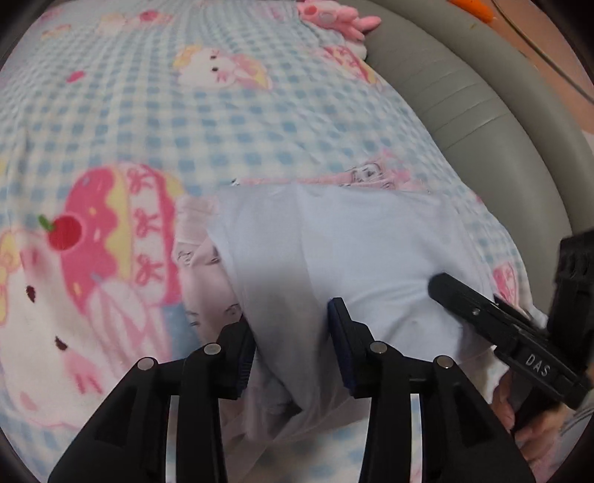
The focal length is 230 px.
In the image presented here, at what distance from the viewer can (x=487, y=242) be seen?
27.5 cm

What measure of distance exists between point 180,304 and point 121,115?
0.211m

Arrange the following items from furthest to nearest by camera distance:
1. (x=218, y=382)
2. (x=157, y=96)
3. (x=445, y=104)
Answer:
(x=445, y=104) > (x=157, y=96) > (x=218, y=382)

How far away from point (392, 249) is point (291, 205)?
0.221 ft

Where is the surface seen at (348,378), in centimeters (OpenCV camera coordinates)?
(2.0, 4.5, 6.7)

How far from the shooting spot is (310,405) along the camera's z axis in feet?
0.305

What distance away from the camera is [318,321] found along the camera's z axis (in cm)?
10.7

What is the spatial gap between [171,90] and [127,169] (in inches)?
5.40

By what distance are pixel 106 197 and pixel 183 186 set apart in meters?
0.070

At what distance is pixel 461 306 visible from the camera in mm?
103

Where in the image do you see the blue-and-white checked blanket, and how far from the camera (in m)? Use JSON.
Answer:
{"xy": [185, 123], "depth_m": 0.201}

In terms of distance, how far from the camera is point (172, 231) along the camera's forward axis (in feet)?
0.506

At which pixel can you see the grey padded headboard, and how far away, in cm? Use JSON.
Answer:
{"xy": [463, 111], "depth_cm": 34.0}

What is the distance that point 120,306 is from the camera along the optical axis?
0.118 m

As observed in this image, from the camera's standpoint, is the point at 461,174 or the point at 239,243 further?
the point at 461,174

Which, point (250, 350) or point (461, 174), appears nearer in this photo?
point (250, 350)

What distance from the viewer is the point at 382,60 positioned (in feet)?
1.380

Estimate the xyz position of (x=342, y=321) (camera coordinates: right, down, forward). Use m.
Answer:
(0.022, 0.032, 0.091)

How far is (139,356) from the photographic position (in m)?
0.111
